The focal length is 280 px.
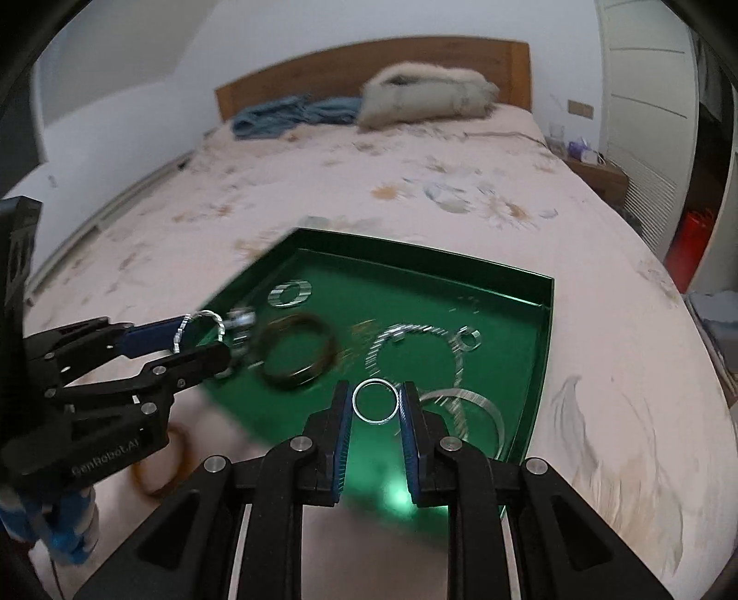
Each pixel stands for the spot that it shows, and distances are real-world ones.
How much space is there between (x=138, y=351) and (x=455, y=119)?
1.131m

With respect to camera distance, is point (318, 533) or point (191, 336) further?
point (191, 336)

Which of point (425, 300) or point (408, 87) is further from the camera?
point (408, 87)

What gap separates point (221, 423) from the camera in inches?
7.57

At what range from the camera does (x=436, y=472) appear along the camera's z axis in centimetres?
7.1

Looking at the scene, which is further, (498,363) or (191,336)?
(191,336)

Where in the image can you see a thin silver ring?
[375, 400]

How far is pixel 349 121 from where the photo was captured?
1041 millimetres

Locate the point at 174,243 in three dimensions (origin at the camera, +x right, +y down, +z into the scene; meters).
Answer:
(-0.416, -0.146, 0.468)

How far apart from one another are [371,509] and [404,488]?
0.079 feet

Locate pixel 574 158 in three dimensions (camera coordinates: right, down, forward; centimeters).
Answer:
(93.7, -73.5, 94.4)

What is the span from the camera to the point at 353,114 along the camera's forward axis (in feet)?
3.350

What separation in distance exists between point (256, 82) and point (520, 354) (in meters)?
1.936

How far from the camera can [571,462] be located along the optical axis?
132 millimetres

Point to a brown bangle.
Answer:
(159, 466)

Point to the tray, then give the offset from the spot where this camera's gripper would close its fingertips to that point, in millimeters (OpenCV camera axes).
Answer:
(544, 296), offset (153, -53, 97)

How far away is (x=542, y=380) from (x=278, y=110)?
4.853 ft

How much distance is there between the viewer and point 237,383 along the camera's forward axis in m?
0.219

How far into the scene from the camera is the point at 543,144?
73.3 centimetres

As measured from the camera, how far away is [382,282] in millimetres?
289
